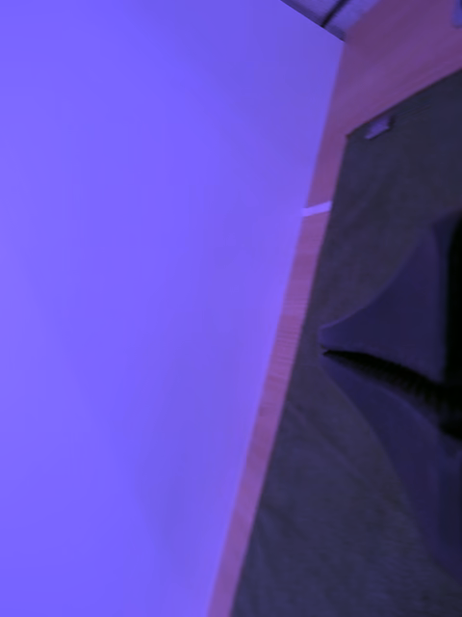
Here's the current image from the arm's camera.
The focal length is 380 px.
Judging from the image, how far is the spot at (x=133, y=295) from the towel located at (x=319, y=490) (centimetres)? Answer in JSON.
{"result_cm": 28.2}
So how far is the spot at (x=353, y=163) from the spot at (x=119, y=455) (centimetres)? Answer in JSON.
{"result_cm": 44.1}
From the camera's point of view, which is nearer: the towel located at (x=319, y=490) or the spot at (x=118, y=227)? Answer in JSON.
{"result": "towel located at (x=319, y=490)"}
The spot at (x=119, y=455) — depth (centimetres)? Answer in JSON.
{"result_cm": 43.1}
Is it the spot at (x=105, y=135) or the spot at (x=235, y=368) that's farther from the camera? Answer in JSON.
{"result": "spot at (x=235, y=368)"}
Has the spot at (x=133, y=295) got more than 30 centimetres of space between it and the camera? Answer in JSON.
{"result": true}
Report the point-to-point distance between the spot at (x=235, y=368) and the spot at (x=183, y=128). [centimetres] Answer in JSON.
{"result_cm": 30.2}
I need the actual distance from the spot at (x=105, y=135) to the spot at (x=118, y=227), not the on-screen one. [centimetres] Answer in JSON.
{"result_cm": 10.0}
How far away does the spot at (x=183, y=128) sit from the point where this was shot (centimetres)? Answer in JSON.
{"result_cm": 44.2}
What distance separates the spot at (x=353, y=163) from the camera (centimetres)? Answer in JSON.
{"result_cm": 44.3}
